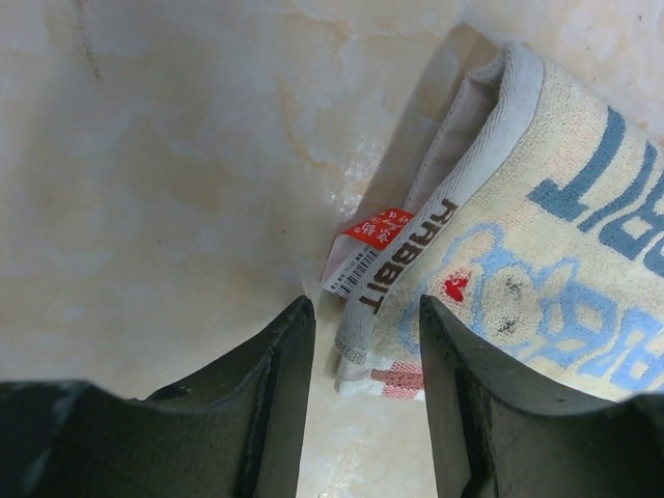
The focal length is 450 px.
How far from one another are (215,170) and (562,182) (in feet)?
0.383

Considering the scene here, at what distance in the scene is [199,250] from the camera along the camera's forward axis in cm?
13.5

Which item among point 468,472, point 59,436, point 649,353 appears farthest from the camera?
point 649,353

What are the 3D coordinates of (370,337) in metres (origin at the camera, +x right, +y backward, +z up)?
(0.014, -0.157, -0.031)

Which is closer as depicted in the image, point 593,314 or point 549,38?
point 549,38

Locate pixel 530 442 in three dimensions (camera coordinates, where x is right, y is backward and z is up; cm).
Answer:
(2.2, -4.8, -2.2)

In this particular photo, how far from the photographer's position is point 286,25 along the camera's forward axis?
0.388ft

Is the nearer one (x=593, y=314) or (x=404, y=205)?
(x=404, y=205)

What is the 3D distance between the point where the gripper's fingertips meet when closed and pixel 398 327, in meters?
0.020

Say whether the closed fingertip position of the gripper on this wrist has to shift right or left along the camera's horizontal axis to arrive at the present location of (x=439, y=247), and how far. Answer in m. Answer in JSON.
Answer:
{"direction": "right", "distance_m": 0.026}

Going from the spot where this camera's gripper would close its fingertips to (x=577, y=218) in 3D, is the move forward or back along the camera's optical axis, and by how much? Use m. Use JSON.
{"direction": "forward", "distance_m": 0.019}

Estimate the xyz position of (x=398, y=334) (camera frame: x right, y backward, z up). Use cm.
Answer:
(2.5, -16.2, -3.1)

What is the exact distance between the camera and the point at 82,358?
0.136 m

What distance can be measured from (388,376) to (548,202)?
0.288 feet

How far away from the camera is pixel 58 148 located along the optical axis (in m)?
0.114

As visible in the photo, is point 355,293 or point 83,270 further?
point 355,293

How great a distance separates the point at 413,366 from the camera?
0.565 ft

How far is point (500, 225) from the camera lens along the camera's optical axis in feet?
0.517

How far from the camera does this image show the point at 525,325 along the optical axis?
184 millimetres

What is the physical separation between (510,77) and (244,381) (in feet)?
0.362

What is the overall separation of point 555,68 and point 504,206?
1.83 inches

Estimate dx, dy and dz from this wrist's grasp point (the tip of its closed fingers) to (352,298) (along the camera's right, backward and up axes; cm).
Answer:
(-0.4, -0.2, 0.3)

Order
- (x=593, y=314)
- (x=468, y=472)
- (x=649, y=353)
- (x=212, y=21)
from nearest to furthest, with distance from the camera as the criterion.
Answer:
(x=468, y=472) → (x=212, y=21) → (x=593, y=314) → (x=649, y=353)

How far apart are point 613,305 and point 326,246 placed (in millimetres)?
145

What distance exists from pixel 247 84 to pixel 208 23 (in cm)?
1.7

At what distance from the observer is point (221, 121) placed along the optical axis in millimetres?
123

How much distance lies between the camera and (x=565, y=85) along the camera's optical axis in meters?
0.133
